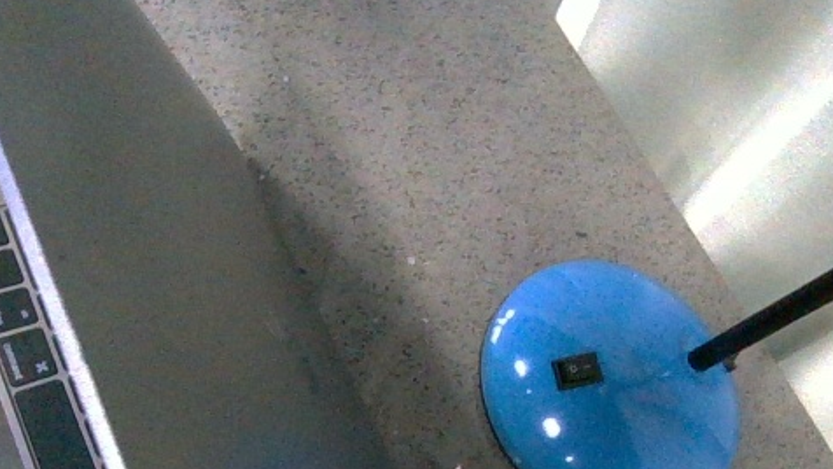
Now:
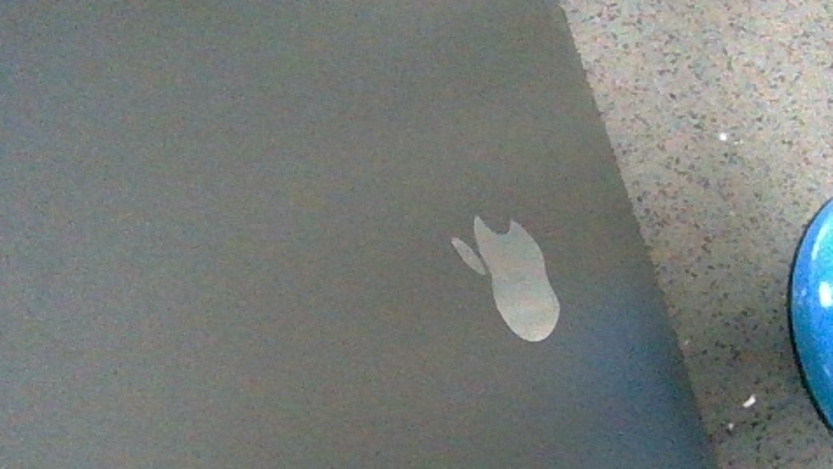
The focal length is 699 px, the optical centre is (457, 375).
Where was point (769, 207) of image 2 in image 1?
[456, 310]
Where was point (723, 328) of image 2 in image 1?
[427, 414]
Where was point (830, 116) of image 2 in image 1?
[500, 231]
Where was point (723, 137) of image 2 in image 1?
[412, 261]
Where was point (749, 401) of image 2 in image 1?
out of view
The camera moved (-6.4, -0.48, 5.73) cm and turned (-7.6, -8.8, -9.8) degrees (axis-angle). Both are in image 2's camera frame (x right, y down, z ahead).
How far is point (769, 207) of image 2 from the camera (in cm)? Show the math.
Same point in image 1: (456, 310)
Lens distortion: small
Without the rotation = (456, 310) rotated by (7.6, 8.8, 9.8) degrees = (585, 224)
Parallax in x = 585 - 769 = -184 px
Pixels from centre = 585 - 457 = 128 px
Depth = (focal length × move right - pixels from centre × move ahead) / parallax = (699 × (-6.4) - 128 × 5.73) / (-184) = (-4473.6 - 733.44) / (-184) = -5207.04 / (-184) = 28.3 cm
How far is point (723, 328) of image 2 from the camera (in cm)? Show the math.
Same point in image 1: (427, 414)
Lens distortion: small
Without the rotation = (427, 414) rotated by (7.6, 8.8, 9.8) degrees = (536, 325)
Parallax in x = 536 - 723 = -187 px
Pixels from centre = 536 - 457 = 79 px
Depth = (focal length × move right - pixels from centre × move ahead) / parallax = (699 × (-6.4) - 79 × 5.73) / (-187) = (-4473.6 - 452.67) / (-187) = -4926.27 / (-187) = 26.3 cm
